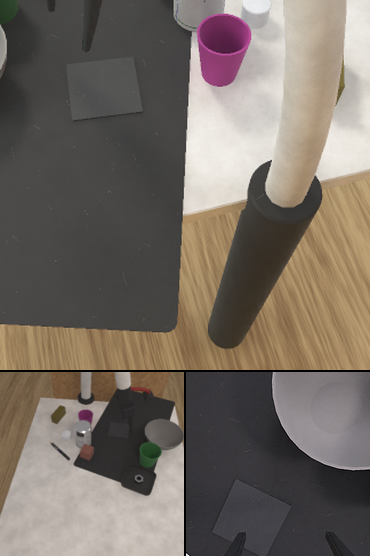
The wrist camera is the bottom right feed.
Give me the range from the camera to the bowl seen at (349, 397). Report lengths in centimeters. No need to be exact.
21 centimeters.
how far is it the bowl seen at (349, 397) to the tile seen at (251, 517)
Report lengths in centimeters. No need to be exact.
22 centimeters or so.
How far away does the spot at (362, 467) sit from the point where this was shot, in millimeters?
The camera is 143 millimeters from the spot at (362, 467).
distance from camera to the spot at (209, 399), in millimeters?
Its depth is about 212 millimeters.
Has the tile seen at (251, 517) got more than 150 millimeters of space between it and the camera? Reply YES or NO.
YES
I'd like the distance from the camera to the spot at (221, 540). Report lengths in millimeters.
Roughly 203 millimeters from the viewpoint.
